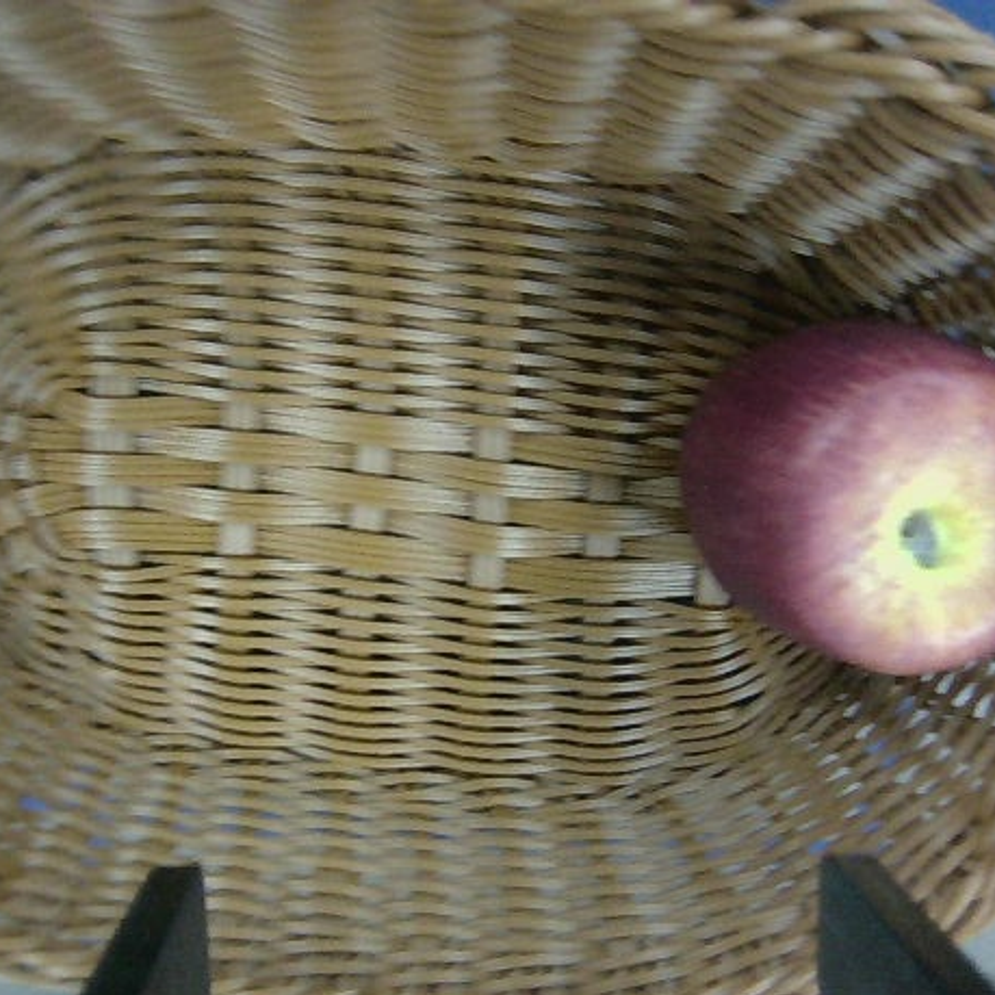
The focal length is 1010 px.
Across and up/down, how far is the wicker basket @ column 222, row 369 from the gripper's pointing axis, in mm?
Shift 65 mm left and 85 mm up.
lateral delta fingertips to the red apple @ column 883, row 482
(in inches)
For the red apple @ column 883, row 482: 3.0 in right.
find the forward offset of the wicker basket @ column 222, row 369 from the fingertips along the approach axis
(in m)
Still 0.104 m.
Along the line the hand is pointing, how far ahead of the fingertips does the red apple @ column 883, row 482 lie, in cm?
Approximately 4.7 cm.
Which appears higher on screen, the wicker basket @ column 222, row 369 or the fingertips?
In the image, the wicker basket @ column 222, row 369 appears higher than the fingertips.
